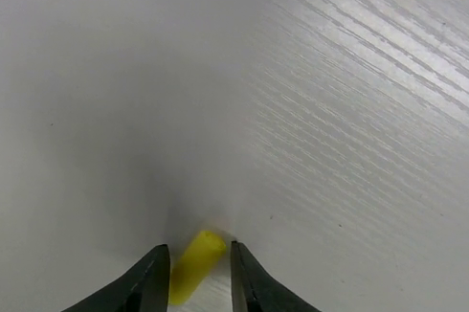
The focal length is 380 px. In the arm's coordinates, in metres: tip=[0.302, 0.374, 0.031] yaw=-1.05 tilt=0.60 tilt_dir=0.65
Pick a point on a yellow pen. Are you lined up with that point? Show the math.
Yellow pen: pixel (191, 269)
Spot straight below the gripper: (199, 250)
Error right in the picture ≈ -0.003 m
Error up in the picture ≈ -0.007 m
Picture right, in the arm's axes = (cos(yaw), sin(yaw)) = (cos(-1.05), sin(-1.05)) = (0.498, -0.867)
Picture up, in the arm's axes = (-sin(yaw), cos(yaw)) = (0.867, 0.498)
Move = error right × picture right + error up × picture up = -0.003 × (0.498, -0.867) + (-0.007) × (0.867, 0.498) = (-0.008, -0.001) m
Target = tip + move = (0.302, 0.374) + (-0.008, -0.001) = (0.294, 0.373) m
Length of the move = √((-0.008)² + (-0.001)²) = 0.008 m
Lined up (within 0.02 m)? 0.008 < 0.02, so yes
